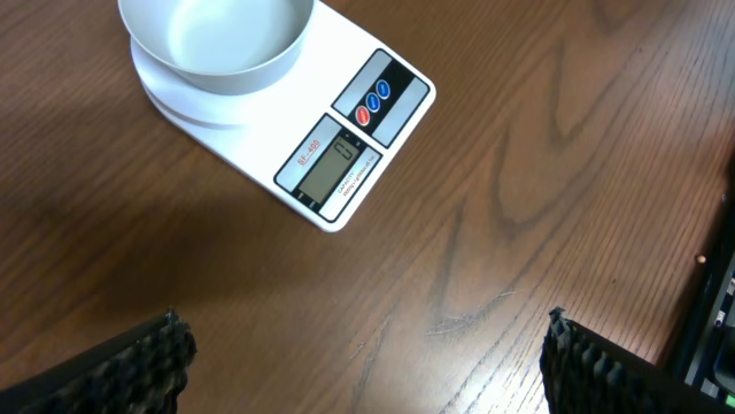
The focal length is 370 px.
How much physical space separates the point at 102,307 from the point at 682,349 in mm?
434

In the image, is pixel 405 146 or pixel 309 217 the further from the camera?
pixel 405 146

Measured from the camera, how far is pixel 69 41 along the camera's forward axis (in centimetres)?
30.0

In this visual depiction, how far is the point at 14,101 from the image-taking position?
11.18 inches

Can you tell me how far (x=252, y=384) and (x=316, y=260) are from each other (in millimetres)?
96

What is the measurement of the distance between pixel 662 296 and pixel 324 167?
295 mm

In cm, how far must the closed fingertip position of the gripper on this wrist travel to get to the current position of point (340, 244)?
19.2

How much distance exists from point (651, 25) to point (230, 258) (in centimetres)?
45.3

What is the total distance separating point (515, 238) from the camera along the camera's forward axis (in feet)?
0.991

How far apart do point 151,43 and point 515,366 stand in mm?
337

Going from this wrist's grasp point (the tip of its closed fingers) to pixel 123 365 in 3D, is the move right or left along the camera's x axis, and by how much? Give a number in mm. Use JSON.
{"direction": "left", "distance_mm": 48}

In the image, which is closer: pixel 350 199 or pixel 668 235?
pixel 350 199

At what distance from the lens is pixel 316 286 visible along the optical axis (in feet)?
0.908

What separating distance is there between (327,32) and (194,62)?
10.5cm

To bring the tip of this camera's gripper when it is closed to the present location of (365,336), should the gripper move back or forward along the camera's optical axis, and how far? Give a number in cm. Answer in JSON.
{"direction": "forward", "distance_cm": 17.7}

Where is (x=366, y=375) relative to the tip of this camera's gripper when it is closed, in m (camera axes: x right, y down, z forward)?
(-0.002, 0.087, 0.171)

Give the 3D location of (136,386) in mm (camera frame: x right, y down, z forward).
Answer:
(-50, 38, 79)

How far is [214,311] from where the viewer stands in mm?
265

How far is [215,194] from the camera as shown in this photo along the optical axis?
0.932 ft

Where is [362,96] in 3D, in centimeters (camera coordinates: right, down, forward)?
(-0.7, -8.8, 29.4)

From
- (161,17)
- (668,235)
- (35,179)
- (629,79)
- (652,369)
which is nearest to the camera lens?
(652,369)

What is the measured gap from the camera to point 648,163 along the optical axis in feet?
1.089

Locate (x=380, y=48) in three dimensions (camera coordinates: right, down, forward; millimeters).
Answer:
(8, -129, 304)

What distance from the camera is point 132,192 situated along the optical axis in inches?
10.94

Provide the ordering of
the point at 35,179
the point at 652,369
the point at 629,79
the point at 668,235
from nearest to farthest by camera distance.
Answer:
1. the point at 652,369
2. the point at 35,179
3. the point at 668,235
4. the point at 629,79

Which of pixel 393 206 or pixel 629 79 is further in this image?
pixel 629 79

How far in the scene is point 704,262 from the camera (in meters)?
0.315
